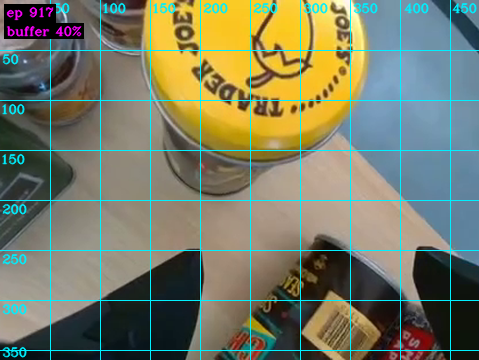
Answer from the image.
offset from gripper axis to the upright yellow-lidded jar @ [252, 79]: left 1.5 cm / up 5.3 cm
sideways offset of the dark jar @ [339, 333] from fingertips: right 1.4 cm
